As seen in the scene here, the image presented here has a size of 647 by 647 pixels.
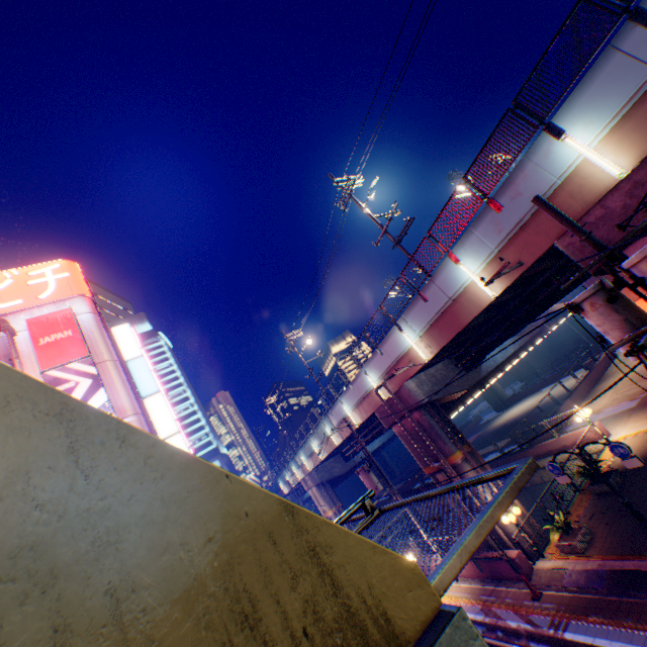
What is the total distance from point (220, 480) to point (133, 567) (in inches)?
14.6

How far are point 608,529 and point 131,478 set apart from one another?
17.9m

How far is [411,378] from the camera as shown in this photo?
17.6m

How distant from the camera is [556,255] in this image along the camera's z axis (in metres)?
13.4

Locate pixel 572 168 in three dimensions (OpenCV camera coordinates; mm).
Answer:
(7161, -4460, 9297)

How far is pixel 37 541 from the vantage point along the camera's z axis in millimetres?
1083

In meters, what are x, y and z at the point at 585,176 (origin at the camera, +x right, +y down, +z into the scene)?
(7.42, -4.16, 9.15)

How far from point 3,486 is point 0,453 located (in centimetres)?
13

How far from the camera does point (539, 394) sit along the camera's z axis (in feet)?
135

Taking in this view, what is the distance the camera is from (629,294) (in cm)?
2212

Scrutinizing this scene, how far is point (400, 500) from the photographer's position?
3.42 m

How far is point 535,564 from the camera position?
13445 mm

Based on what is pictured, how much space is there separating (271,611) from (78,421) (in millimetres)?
1036

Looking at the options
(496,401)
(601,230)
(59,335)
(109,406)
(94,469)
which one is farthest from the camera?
(496,401)

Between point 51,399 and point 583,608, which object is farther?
point 583,608

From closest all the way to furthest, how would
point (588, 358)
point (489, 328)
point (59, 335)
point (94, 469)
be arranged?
point (94, 469) < point (489, 328) < point (59, 335) < point (588, 358)

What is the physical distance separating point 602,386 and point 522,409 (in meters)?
13.5

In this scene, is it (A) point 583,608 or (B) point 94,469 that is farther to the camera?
(A) point 583,608

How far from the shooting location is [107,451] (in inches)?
50.5

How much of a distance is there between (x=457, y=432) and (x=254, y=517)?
703 inches

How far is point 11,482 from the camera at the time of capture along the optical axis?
1.15 meters

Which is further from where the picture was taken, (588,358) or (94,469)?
(588,358)

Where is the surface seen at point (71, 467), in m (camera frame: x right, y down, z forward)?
(-0.95, 0.54, 1.22)
